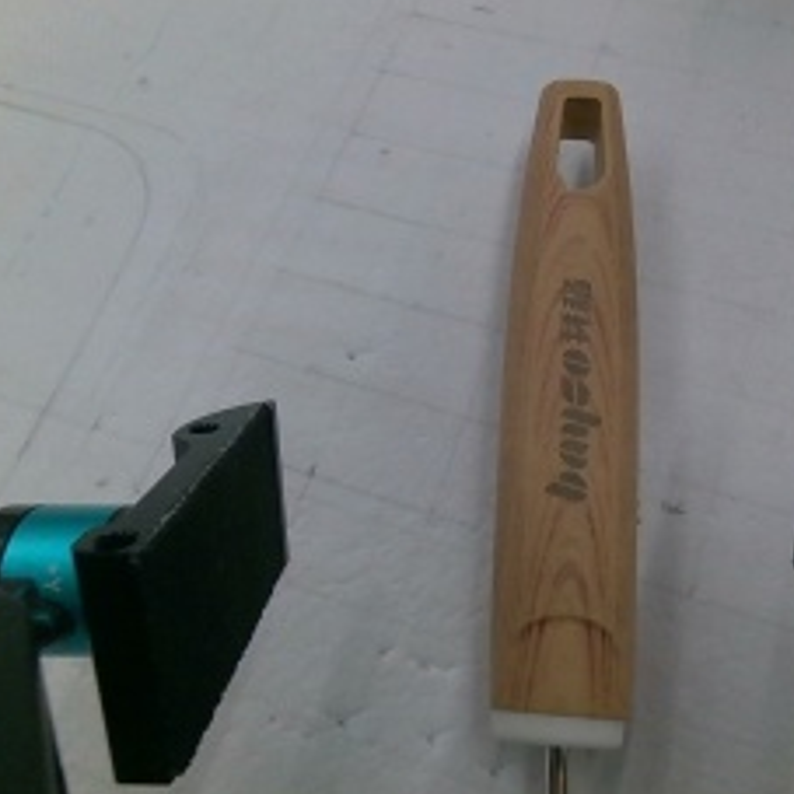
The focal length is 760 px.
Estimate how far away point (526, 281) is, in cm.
13.4
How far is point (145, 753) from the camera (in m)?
0.07
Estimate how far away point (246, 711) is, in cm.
12.5
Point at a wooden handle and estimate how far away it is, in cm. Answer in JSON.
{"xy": [568, 393], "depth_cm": 12.3}
